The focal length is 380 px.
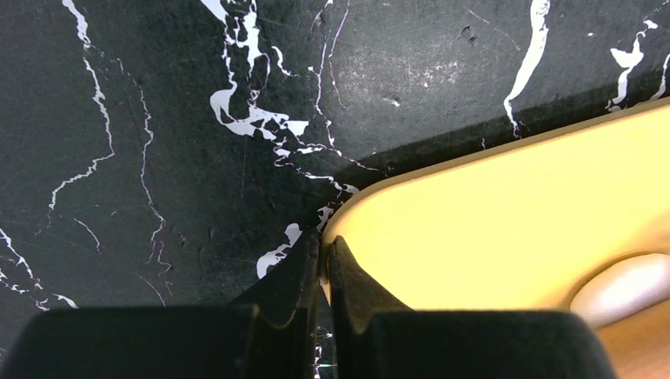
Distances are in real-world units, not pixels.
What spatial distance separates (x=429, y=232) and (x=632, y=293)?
10.5 centimetres

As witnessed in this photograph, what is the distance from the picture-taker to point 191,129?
0.119 meters

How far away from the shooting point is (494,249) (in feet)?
0.543

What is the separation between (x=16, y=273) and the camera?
0.453 feet

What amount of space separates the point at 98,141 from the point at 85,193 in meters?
0.021

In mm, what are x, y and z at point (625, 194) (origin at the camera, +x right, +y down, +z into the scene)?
(122, 2, 157)

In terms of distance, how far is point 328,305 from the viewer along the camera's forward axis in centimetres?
16.8

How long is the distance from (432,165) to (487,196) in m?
0.028

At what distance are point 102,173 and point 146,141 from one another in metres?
0.020

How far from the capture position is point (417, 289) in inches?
6.80

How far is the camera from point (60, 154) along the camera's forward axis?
0.117 metres

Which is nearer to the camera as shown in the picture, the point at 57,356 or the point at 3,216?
the point at 57,356

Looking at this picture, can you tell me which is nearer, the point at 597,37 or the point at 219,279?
the point at 597,37

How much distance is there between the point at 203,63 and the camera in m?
0.109

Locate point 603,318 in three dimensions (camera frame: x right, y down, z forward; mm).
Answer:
(128, 61, 177)

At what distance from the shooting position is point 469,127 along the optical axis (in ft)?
0.442

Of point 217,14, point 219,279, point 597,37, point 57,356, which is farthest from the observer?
point 219,279

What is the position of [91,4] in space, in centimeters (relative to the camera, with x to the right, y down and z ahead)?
(-6.4, -4.8, 9.7)

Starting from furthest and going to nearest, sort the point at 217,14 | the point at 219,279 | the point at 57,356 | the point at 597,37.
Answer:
the point at 219,279 > the point at 597,37 > the point at 217,14 > the point at 57,356

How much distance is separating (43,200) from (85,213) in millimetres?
13

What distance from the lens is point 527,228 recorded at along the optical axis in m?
0.161

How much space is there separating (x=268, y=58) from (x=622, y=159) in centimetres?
14.0
